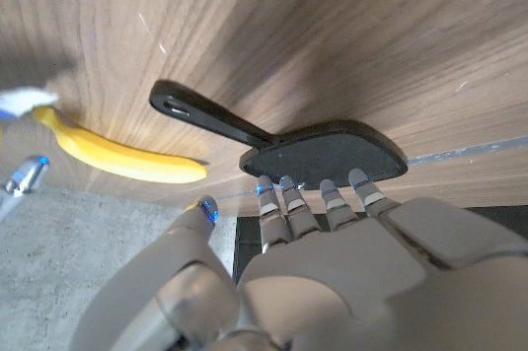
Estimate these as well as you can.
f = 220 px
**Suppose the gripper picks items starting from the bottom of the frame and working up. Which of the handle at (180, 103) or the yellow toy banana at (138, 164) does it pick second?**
The handle

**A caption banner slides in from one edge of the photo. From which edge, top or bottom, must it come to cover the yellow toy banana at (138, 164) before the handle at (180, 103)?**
Bottom

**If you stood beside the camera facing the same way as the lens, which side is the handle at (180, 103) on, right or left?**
Left

